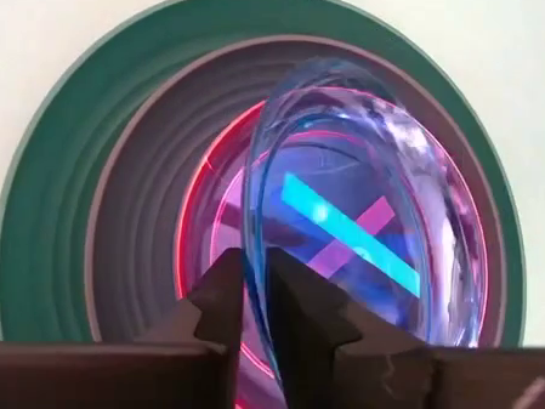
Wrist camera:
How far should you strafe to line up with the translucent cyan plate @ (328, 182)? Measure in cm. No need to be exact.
right by 3 cm
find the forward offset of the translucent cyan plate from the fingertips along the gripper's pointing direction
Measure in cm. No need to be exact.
approx. 3 cm
